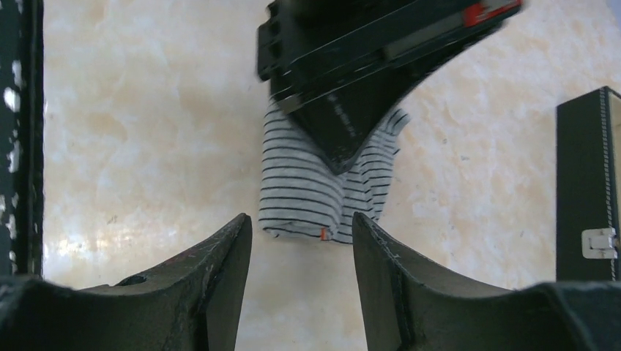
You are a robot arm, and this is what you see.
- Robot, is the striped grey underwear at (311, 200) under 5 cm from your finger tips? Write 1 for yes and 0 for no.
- 1
